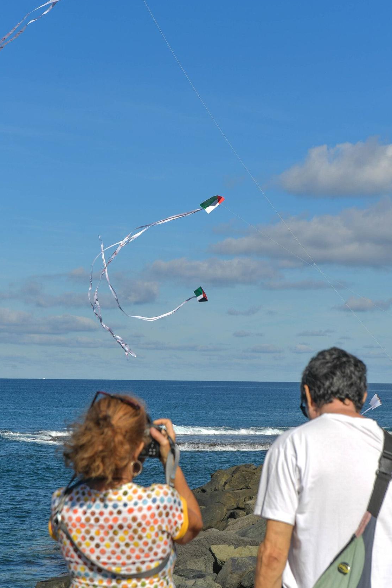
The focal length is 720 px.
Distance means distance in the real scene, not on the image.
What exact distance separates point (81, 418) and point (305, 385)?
937mm

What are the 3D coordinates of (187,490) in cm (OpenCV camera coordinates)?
(-3, 75, 275)

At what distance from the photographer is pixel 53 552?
1796cm

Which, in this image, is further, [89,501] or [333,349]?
[333,349]

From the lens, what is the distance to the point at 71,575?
2605mm

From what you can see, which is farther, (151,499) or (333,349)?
(333,349)

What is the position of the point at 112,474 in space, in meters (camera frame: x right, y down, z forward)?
(-0.29, 0.63, 2.50)

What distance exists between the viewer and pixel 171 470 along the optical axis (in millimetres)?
2730

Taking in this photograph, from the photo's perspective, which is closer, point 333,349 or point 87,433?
point 87,433

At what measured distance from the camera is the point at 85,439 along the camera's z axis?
2.48 m

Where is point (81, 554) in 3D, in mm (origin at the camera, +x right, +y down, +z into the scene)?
(-405, 918, 2513)

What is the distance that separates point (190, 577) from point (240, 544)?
219 centimetres

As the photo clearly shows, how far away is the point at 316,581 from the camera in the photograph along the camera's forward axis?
2.62 m

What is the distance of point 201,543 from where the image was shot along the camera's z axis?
13167 mm

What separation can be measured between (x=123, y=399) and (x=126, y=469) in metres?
0.25

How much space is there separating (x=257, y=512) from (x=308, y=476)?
0.97 feet

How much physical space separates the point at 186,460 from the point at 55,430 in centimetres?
2327

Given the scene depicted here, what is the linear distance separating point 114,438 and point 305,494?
740 millimetres

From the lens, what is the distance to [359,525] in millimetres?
2619

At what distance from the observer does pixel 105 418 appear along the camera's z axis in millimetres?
2532

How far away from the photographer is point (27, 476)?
102 ft
